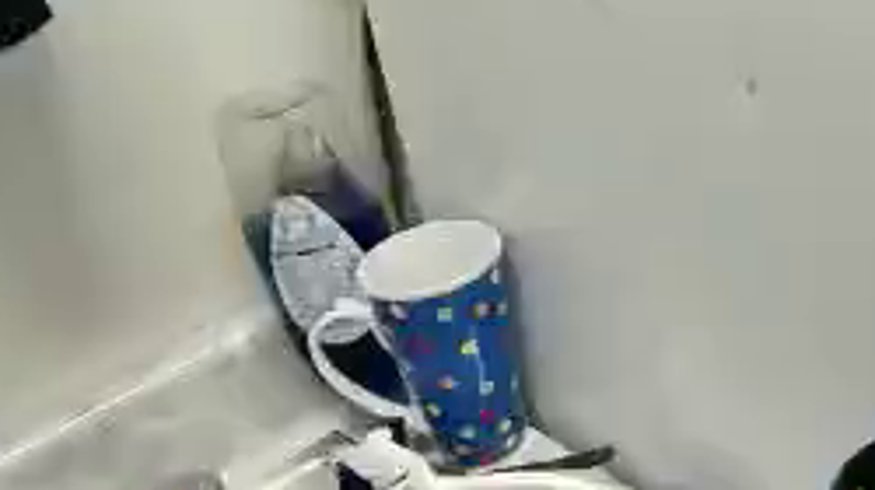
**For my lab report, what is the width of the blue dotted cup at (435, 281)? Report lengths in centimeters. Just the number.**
13.2

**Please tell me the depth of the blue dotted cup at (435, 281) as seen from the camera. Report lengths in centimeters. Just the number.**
48.1

